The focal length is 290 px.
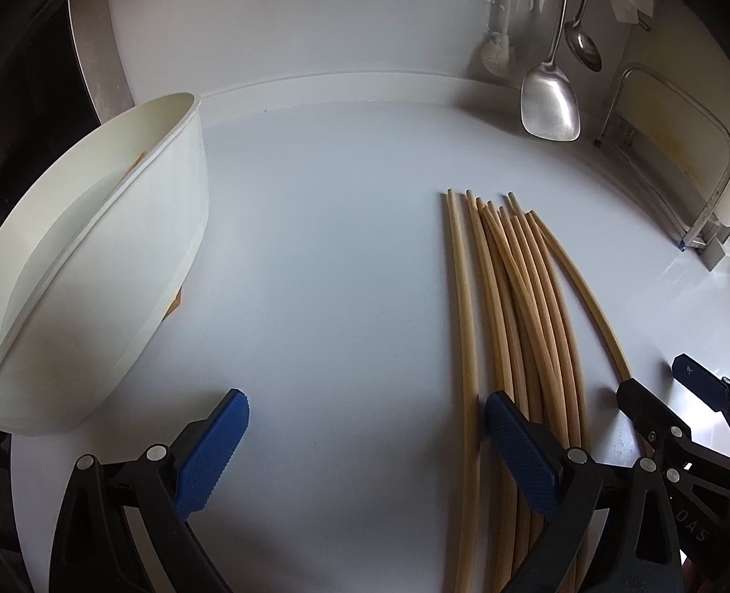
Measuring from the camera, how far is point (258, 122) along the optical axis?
0.901 ft

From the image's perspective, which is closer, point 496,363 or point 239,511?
point 239,511

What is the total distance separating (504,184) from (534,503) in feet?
0.704

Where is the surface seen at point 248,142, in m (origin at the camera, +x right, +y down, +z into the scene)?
(-0.113, -0.151, 0.243)

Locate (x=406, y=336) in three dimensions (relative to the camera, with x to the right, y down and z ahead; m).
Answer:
(0.019, 0.018, 0.129)

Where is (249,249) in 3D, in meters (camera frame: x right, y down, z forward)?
(-0.067, -0.027, 0.160)

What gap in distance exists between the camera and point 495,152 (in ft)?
0.763

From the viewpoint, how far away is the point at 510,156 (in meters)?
0.231

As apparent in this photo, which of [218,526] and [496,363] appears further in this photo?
[496,363]

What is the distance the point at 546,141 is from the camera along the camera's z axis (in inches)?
10.47

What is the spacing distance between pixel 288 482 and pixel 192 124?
0.169m

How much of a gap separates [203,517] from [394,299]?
134 millimetres

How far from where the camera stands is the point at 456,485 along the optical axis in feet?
0.304

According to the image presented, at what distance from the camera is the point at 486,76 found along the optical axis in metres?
0.271

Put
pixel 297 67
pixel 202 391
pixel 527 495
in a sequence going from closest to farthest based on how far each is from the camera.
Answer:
pixel 527 495 < pixel 202 391 < pixel 297 67

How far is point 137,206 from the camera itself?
8.2 centimetres

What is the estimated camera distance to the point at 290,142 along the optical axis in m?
0.236

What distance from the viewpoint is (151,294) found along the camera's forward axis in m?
0.108

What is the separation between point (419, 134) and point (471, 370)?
8.77 inches

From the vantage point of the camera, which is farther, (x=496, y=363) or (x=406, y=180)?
(x=406, y=180)

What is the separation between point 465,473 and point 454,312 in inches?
2.92

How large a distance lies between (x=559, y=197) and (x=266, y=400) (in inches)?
10.12

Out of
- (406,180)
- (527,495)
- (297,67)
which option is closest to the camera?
(527,495)
